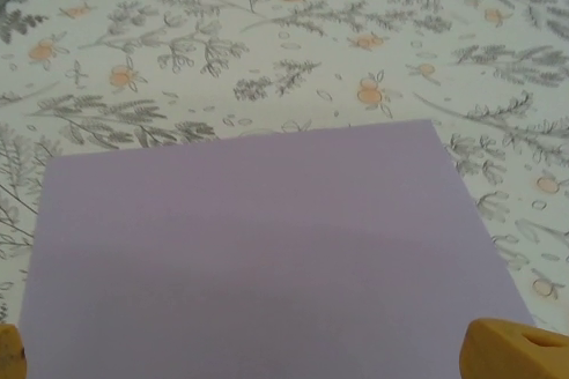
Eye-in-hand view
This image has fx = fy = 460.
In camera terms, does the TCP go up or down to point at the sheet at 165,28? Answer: Up
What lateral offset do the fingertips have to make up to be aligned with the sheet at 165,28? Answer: 4.7 cm to the left
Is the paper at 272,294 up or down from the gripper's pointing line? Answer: Down
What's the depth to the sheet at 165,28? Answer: 29.0 cm
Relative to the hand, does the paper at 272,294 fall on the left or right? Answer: Right
